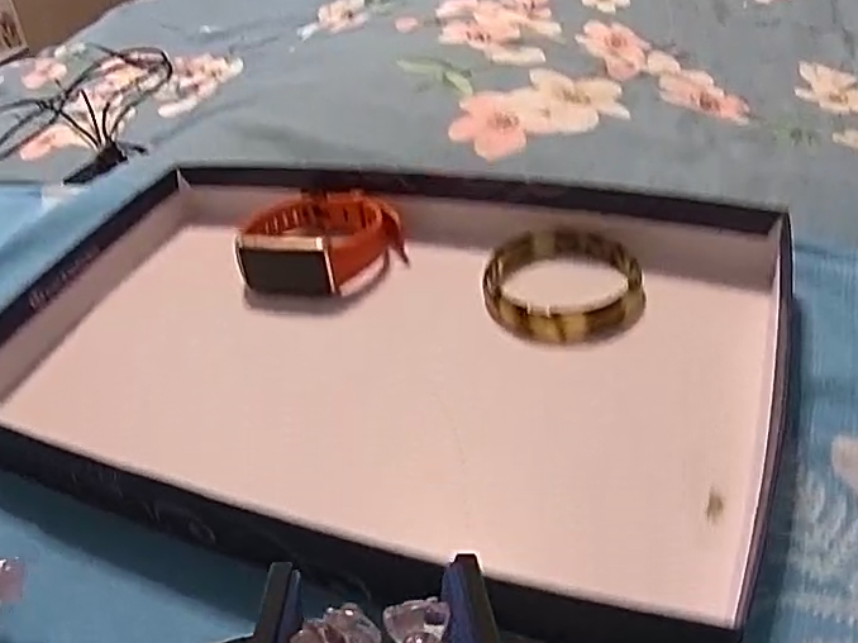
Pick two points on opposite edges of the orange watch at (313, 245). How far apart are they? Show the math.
Actual span ≈ 7.0 cm
Opposite edges: (236, 247), (402, 243)
Span in pixels = √((402 - 236)² + (247 - 243)²) = 166 px
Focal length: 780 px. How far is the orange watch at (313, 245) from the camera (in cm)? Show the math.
Depth = focal length × actual span / span in pixels = 780 × 7.0 / 166 = 32.9 cm
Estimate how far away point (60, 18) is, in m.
2.32
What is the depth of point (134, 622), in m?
0.22
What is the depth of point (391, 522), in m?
0.23
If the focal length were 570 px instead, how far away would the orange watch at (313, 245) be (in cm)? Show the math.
Depth = focal length × actual span / span in pixels = 570 × 7.0 / 166 = 24.0 cm
